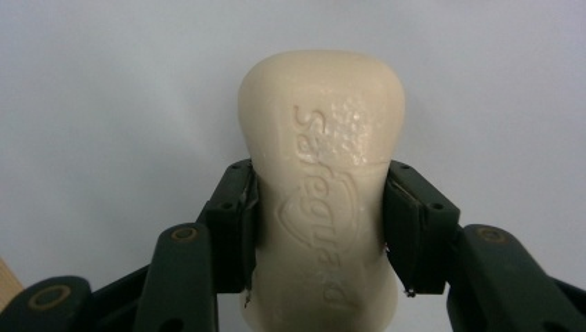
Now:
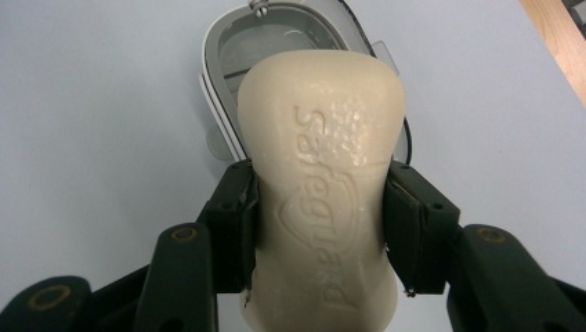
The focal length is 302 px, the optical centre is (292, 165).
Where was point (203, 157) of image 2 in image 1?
out of view
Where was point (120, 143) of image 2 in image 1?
out of view
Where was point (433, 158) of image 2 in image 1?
out of view
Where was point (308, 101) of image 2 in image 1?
moved
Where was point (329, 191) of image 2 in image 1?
moved
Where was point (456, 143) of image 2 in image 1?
out of view
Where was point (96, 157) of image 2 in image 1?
out of view
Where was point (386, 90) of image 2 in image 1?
moved
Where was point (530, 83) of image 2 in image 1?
out of view
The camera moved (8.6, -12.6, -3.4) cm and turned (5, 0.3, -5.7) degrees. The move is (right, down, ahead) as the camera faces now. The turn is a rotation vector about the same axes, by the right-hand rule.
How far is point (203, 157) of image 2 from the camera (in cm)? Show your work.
In image 1: out of view, so can't triangulate
Estimated depth ≈ 19.7 cm
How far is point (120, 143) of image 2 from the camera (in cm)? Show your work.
In image 1: out of view, so can't triangulate
Estimated depth ≈ 19.1 cm
